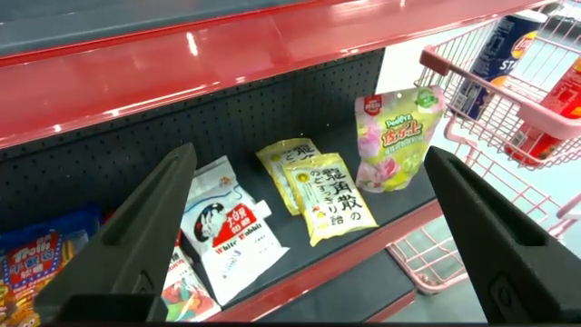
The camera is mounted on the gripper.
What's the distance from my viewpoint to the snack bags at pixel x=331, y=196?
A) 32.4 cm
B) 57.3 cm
B

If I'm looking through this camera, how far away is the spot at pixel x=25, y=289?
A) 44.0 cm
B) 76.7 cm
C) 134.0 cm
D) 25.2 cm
A

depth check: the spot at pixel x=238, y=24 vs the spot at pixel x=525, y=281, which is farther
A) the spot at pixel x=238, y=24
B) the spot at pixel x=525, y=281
A

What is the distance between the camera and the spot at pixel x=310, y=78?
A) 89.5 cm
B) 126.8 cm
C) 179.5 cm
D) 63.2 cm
D

